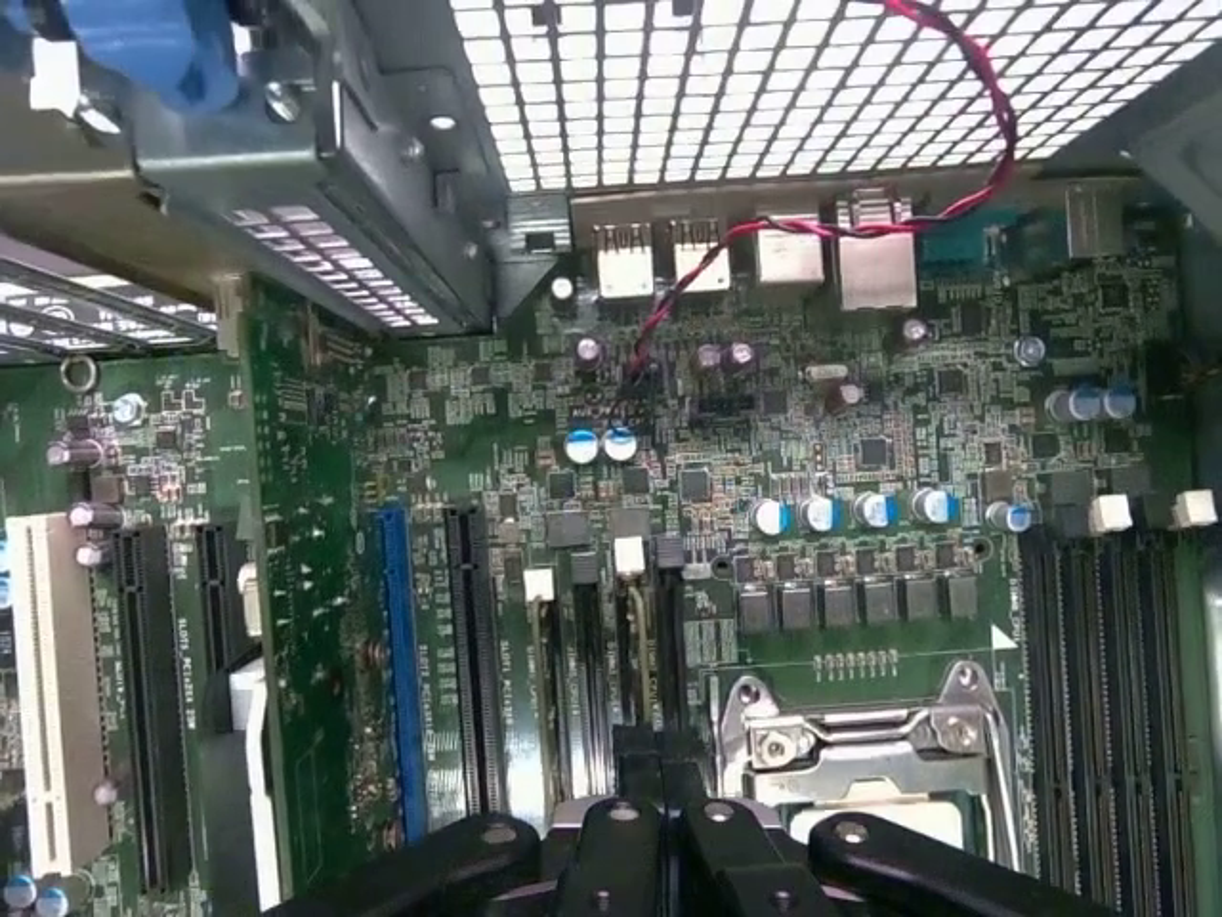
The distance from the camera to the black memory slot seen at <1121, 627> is 18.9 cm.
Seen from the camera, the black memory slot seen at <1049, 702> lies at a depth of 18.9 cm.
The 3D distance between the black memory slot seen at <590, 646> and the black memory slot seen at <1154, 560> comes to 14.3 cm.
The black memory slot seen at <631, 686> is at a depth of 19.1 cm.
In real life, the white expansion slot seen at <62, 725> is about 8.4 cm long.
